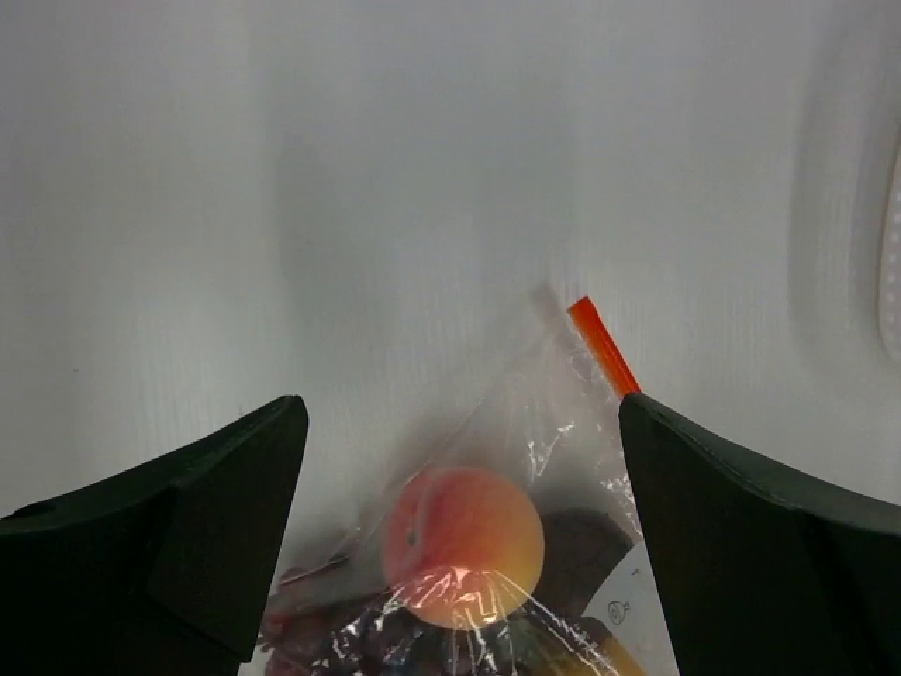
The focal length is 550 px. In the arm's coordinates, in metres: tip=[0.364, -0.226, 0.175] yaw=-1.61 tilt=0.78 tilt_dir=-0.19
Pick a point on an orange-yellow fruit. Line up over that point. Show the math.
Orange-yellow fruit: pixel (465, 535)
Going straight down, the gripper lands at: (425, 347)
Offset right in the picture ≈ 0.013 m
Offset up in the picture ≈ -0.076 m
Picture right, in the arm's axes = (cos(yaw), sin(yaw)) = (cos(-1.61), sin(-1.61)) = (-0.039, -0.999)
Picture up, in the arm's axes = (-sin(yaw), cos(yaw)) = (0.999, -0.039)
Move = offset right · picture right + offset up · picture up = 0.013 · (-0.039, -0.999) + (-0.076) · (0.999, -0.039) = (-0.076, -0.010) m
Goal = tip + move = (0.364, -0.226) + (-0.076, -0.010) = (0.288, -0.236) m
Distance to move = √((-0.076)² + (-0.010)²) = 0.077 m
Lined up already (within 0.02 m)? 0.077 ≥ 0.02, so no
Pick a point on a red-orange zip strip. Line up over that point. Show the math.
Red-orange zip strip: pixel (583, 313)
Going straight down, the gripper lands at: (425, 347)
Offset right in the picture ≈ 0.085 m
Offset up in the picture ≈ 0.018 m
Picture right, in the arm's axes = (cos(yaw), sin(yaw)) = (cos(-1.61), sin(-1.61)) = (-0.039, -0.999)
Picture up, in the arm's axes = (-sin(yaw), cos(yaw)) = (0.999, -0.039)
Move = offset right · picture right + offset up · picture up = 0.085 · (-0.039, -0.999) + 0.018 · (0.999, -0.039) = (0.015, -0.086) m
Goal = tip + move = (0.364, -0.226) + (0.015, -0.086) = (0.379, -0.312) m
Distance to move = √(0.015² + (-0.086)²) = 0.087 m
Lined up already (within 0.02 m)? 0.087 ≥ 0.02, so no
